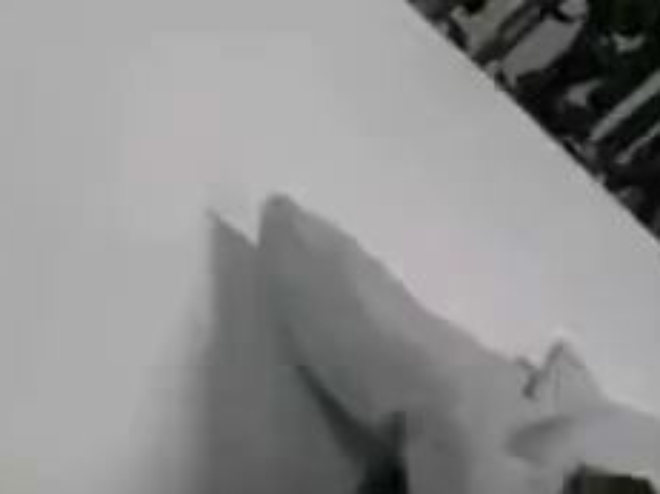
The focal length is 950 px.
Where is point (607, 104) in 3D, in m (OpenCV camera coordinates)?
(0.367, -0.189, 1.216)

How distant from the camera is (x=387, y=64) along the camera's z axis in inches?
18.67

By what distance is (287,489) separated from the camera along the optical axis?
22.3 centimetres

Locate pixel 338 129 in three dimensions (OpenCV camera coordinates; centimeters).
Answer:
(0.4, -4.6, 37.7)

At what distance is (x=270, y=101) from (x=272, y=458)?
0.159 m

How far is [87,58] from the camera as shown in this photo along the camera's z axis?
0.912ft

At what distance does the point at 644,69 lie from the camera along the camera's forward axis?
3.866 ft

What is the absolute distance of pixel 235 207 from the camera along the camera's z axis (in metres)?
0.286

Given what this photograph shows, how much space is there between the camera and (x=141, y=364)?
0.215 metres

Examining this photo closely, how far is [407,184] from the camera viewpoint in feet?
1.298

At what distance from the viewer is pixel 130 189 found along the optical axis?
25.4cm

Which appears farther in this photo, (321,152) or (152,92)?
(321,152)

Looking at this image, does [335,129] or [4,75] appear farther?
[335,129]

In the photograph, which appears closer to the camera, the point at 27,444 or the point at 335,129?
the point at 27,444

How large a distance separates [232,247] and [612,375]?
9.34 inches

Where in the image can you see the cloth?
(464, 398)

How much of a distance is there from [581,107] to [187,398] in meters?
1.086
